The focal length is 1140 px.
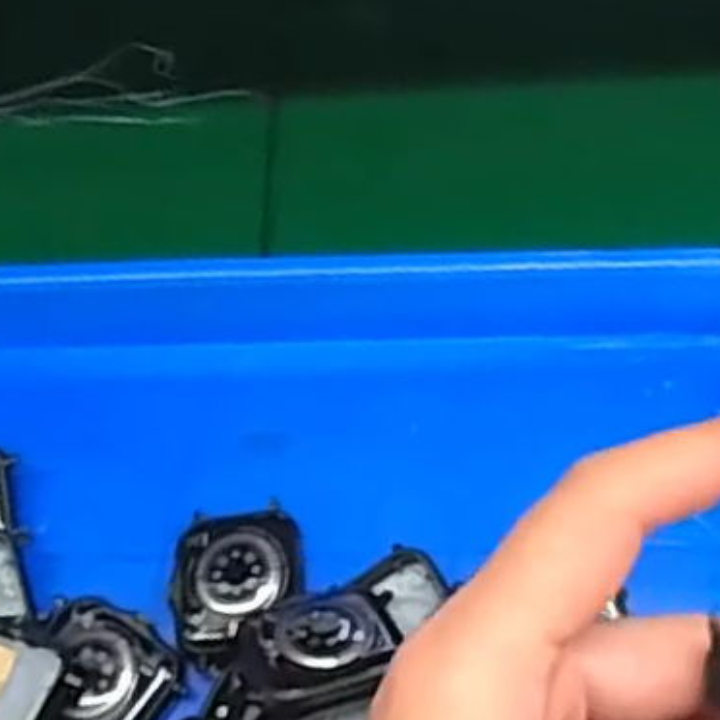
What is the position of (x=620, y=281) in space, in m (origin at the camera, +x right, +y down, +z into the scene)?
(0.085, -0.026, 0.369)

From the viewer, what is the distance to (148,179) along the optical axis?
1.702 feet

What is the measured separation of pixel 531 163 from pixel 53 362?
202 millimetres

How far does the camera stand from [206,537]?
0.357 metres

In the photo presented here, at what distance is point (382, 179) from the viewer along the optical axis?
1.482ft

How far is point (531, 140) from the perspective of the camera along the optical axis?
458 millimetres

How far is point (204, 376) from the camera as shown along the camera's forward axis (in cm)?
38.6

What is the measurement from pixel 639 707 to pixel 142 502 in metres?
0.203

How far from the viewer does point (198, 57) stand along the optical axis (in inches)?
38.14

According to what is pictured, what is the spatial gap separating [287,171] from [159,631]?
18.4cm

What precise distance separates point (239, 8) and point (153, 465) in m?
0.675

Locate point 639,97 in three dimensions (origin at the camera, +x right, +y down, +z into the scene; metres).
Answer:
(0.115, -0.108, 0.455)

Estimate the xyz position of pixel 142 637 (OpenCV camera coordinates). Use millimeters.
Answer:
(-62, 78, 344)

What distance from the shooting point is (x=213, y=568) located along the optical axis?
349mm

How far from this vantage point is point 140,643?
0.343m

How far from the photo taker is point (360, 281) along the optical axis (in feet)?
1.249
